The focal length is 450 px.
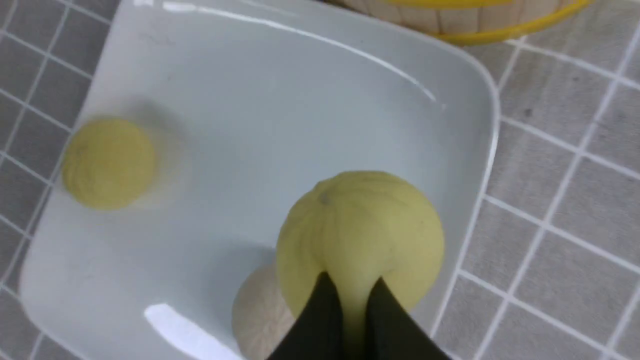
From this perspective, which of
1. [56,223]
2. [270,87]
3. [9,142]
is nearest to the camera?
[270,87]

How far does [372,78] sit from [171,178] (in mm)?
143

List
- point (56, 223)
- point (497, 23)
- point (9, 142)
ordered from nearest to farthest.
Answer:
1. point (497, 23)
2. point (56, 223)
3. point (9, 142)

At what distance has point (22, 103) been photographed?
0.348m

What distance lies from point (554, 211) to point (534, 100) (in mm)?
60

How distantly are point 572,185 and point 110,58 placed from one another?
0.929ft

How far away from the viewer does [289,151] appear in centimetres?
27.0

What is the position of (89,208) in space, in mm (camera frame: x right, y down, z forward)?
(-160, 14, 304)

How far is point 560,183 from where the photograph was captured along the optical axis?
0.774 ft

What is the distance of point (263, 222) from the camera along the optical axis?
0.887 ft

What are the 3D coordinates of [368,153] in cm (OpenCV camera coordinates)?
(2.2, -2.0, 25.5)

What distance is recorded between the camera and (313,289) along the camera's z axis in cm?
10.4

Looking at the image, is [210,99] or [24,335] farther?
[24,335]

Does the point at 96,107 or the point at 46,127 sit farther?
the point at 46,127

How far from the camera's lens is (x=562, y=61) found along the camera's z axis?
0.242m

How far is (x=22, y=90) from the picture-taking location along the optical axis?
1.145 ft

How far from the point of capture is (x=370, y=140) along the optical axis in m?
0.256

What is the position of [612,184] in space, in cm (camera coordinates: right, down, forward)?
(14.2, -0.2, 22.9)

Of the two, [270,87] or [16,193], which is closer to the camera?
[270,87]

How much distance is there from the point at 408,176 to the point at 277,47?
4.38 inches

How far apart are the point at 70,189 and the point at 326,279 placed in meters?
0.222

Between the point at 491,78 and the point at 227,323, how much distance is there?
20.5 centimetres

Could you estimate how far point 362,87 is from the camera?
257 millimetres
